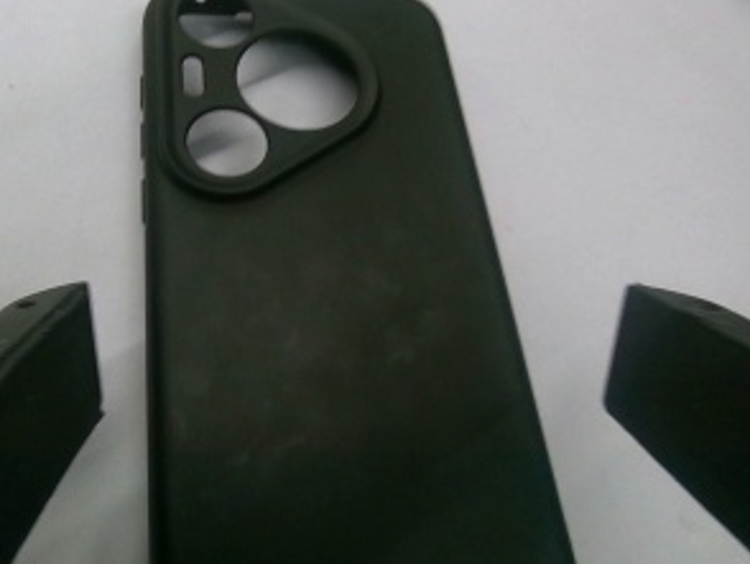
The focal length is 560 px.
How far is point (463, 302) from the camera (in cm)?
11.8
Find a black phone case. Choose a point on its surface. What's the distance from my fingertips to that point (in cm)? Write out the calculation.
Where the fingertips would meet: at (342, 308), depth ~ 11.2 cm
Black phone case: at (350, 473), depth ~ 10.3 cm
Ahead = object depth - fingertip depth = 10.3 - 11.2 = -0.9 cm
Right of the fingertips ~ 0.1 cm
Down from the fingertips ~ 3.1 cm
Straight-line distance = sqrt(ahead**2 + right**2 + down**2) = sqrt((-0.9)**2 + 0.1**2 + 3.1**2) = 3.2 cm
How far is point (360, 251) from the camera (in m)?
0.119
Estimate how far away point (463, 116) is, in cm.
13.9
